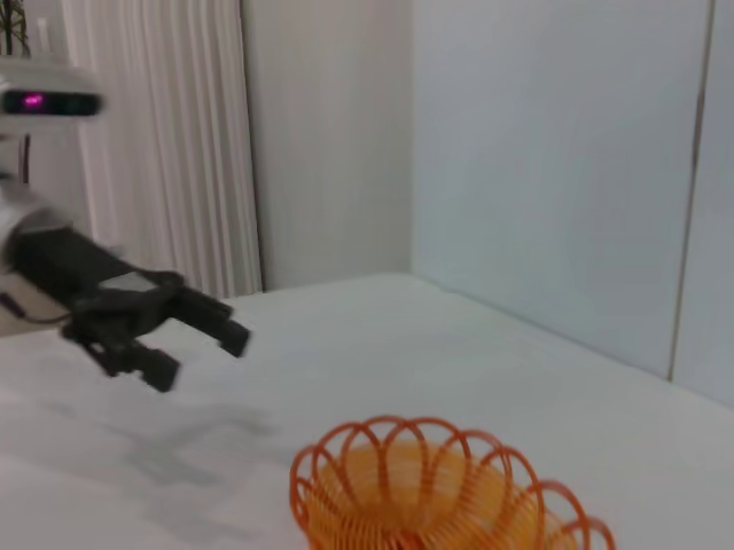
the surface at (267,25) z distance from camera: 1.68 meters
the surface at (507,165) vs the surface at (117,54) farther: the surface at (117,54)
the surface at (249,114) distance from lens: 1.88 meters
